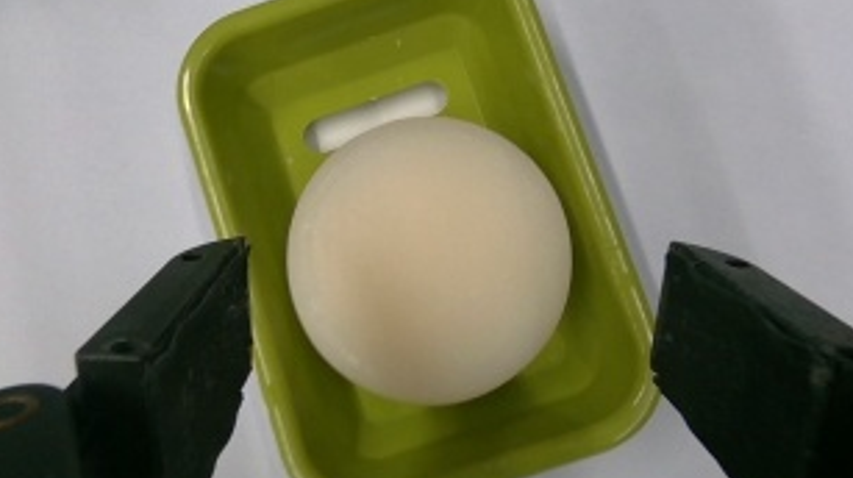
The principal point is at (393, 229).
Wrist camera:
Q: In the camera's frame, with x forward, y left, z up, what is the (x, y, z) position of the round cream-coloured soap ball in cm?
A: (13.1, -0.8, -0.1)
